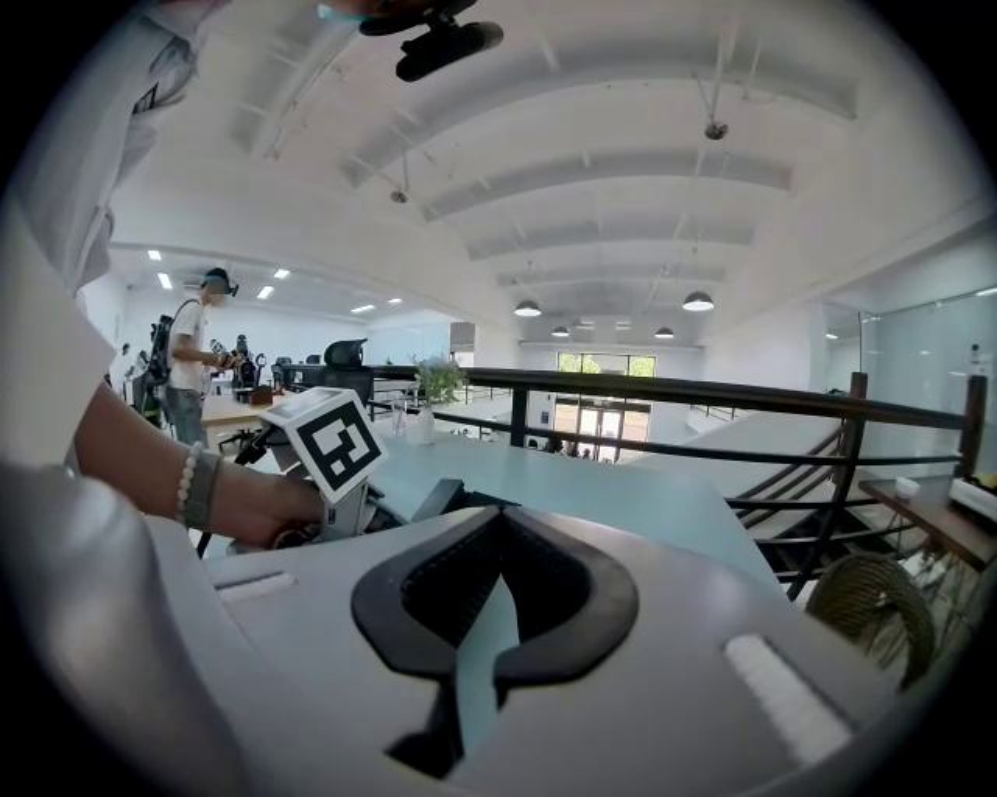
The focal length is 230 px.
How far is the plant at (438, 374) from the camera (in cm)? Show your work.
True size ≈ 16.2 cm
Edge pixels: (438, 358), (438, 405)
Apparent size = 405 − 358 = 47 px
Depth = focal length × true size ÷ apparent size = 230 × 16.2 ÷ 47 = 79.3 cm
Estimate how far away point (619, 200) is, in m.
2.72
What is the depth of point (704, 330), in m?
4.55
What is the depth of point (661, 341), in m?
5.26
